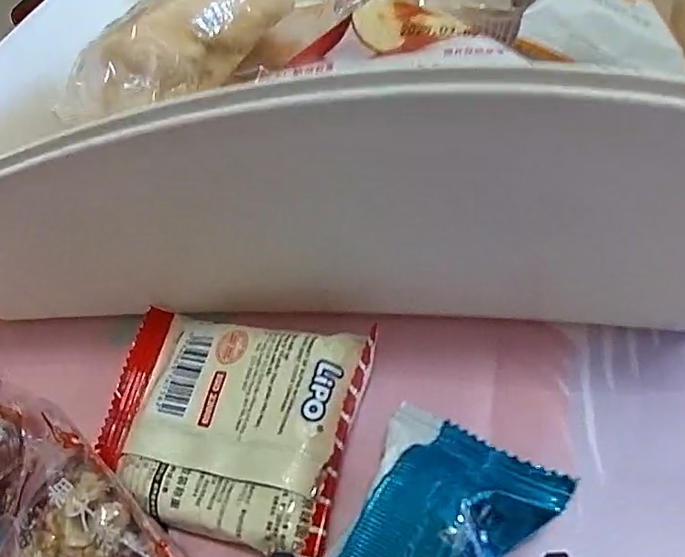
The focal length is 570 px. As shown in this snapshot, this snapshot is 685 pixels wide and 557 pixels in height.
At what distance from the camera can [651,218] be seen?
101 millimetres

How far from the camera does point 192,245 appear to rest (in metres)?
0.15

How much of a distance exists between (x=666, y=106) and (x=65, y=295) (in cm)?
18.8

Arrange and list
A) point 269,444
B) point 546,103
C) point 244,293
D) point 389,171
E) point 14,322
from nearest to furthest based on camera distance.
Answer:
point 546,103 → point 389,171 → point 269,444 → point 244,293 → point 14,322

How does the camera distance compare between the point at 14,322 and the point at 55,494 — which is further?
the point at 14,322

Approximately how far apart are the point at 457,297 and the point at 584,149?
0.201 feet

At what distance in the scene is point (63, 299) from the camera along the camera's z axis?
0.19 m

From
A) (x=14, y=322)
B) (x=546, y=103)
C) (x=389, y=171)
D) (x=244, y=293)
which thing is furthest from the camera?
(x=14, y=322)

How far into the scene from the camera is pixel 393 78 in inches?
3.59

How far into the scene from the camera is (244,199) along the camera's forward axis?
0.12m

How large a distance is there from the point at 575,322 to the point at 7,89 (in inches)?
10.85

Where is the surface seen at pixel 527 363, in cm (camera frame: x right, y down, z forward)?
(5.0, 2.2, 14.5)

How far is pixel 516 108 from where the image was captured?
0.288ft

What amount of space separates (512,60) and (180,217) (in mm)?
87

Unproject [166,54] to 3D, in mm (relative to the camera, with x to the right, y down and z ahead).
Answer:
(-60, -78, 173)

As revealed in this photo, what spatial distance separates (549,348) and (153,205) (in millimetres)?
110

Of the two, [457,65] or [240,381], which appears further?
[240,381]

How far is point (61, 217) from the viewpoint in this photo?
14.2 centimetres

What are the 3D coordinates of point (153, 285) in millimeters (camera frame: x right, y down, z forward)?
(-59, 0, 169)

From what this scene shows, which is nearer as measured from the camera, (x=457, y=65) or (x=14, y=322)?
(x=457, y=65)

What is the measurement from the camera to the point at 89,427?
17.7 cm

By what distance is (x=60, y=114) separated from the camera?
7.63 inches

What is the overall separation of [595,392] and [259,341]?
9.3 cm
